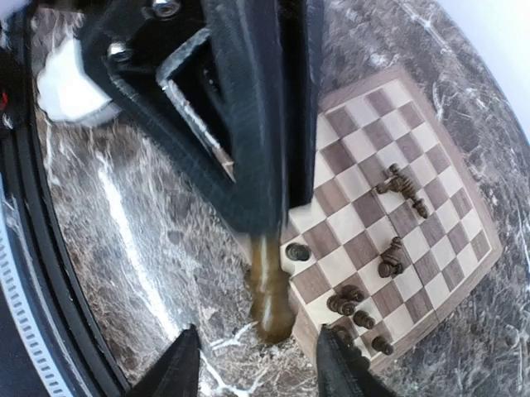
gripper aim correction toward the tiny dark brown chessman seen at x=379, y=343 ... right by 12.2 centimetres; down by 14.7 centimetres
the small pawn seen at x=350, y=293 horizontal offset from tool tip ... right by 8.7 centimetres
